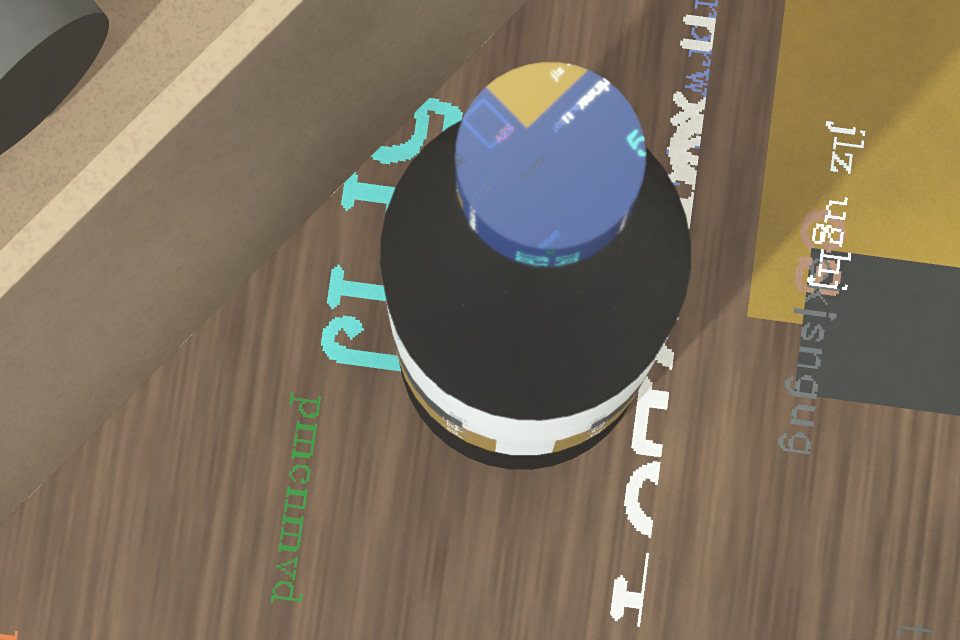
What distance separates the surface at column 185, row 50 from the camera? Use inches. 25.5 inches
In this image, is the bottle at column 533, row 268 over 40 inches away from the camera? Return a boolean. false
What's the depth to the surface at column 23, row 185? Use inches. 25.4 inches
